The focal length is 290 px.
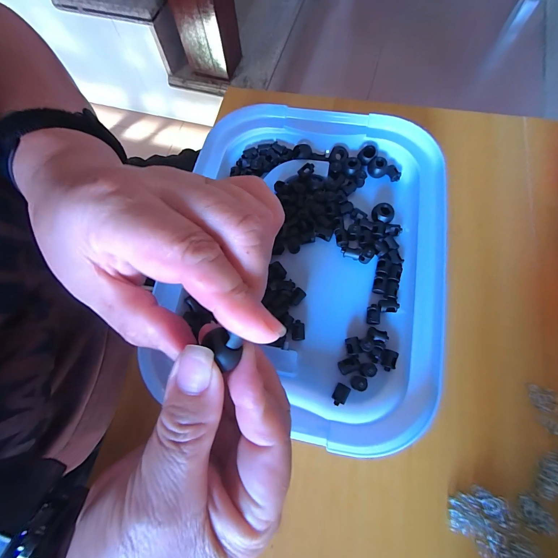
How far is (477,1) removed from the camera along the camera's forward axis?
3.749ft

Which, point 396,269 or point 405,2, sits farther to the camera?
point 405,2

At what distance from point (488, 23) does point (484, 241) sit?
150.5 cm

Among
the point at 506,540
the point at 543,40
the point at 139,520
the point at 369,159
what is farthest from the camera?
the point at 543,40

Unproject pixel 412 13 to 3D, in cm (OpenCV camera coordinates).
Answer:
(57.0, -113.1, 123.2)

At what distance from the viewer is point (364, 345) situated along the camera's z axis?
20.5 cm

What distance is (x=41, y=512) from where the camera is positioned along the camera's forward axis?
0.484 feet

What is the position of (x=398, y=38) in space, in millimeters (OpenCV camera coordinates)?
(543, -1090, 1309)

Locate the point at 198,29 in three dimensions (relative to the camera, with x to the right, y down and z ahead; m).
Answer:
(-0.200, -0.626, 0.723)

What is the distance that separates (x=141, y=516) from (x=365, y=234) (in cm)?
21.8

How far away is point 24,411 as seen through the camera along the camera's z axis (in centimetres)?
17.0

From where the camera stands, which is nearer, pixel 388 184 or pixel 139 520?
pixel 139 520

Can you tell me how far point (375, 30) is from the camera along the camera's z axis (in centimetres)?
131.8

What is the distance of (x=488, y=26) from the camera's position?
1.171 meters

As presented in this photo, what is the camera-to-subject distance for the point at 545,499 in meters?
0.176

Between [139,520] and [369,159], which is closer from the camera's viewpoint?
[139,520]

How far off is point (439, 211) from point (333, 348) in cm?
13.7

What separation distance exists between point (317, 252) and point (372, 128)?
0.405 feet

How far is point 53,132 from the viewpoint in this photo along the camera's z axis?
158mm

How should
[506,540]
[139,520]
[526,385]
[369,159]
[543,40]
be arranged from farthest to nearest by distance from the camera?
[543,40]
[369,159]
[526,385]
[506,540]
[139,520]

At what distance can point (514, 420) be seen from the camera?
7.68 inches

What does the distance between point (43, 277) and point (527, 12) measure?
5.927 feet

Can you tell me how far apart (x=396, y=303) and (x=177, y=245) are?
0.176m
